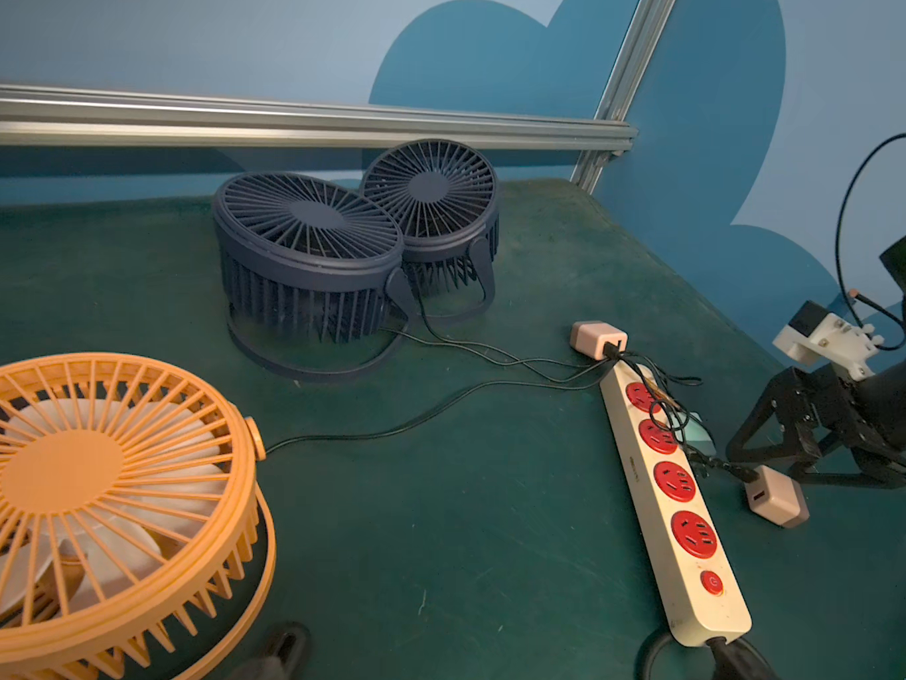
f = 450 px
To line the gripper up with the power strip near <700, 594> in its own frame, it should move 13 centimetres to the right and 15 centimetres down.
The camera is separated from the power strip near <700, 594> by 30 centimetres.
